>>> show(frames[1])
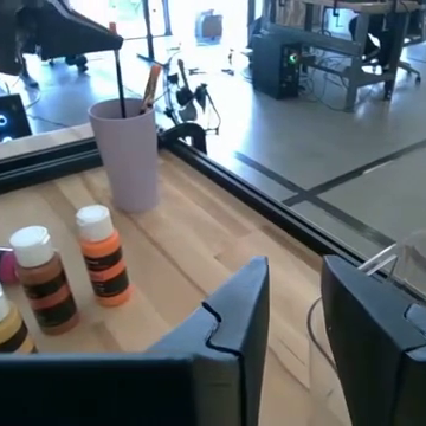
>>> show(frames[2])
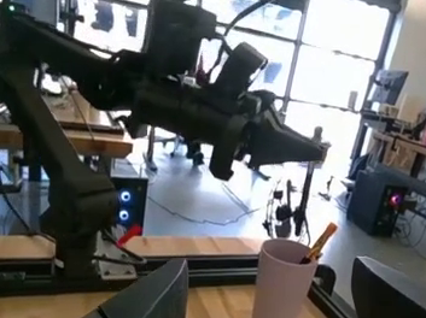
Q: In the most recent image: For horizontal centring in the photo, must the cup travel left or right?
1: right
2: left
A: 2: left
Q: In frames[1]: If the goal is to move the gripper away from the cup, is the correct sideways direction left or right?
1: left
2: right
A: 2: right
